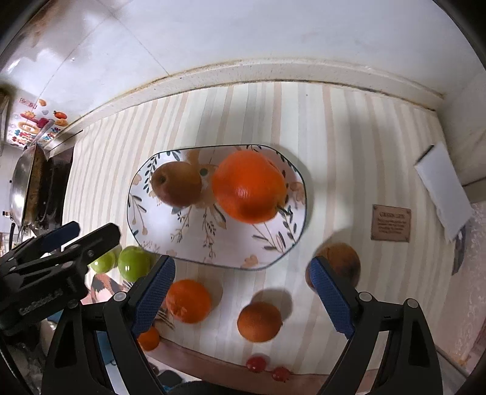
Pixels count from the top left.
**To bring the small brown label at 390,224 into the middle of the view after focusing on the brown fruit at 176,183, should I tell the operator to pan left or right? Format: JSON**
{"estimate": "right"}

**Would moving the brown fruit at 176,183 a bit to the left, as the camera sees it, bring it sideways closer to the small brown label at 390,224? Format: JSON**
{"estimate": "no"}

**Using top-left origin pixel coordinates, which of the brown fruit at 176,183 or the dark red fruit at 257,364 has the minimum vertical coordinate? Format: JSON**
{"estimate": "the brown fruit"}

